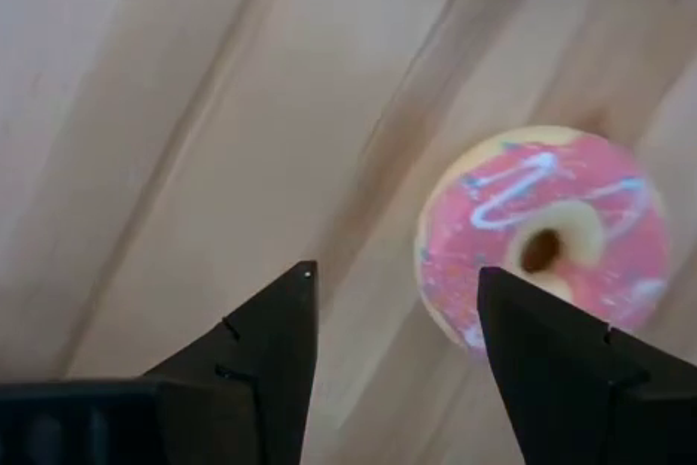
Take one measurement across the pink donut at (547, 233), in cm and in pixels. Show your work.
Physical size ≈ 8.0 cm
Opposite edges: (416, 257), (661, 213)
Size in the image = √((661 − 416)² + (257 − 213)²) = 249 px
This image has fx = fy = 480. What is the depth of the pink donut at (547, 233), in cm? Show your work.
Depth = focal length × physical size ÷ size in the image = 480 × 8.0 ÷ 249 = 15.4 cm
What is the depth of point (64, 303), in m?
0.160
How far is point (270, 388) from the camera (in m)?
0.065
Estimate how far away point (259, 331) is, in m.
0.071
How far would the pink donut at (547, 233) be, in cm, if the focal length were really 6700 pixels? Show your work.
Depth = focal length × physical size ÷ size in the image = 6700 × 8.0 ÷ 249 = 215.3 cm
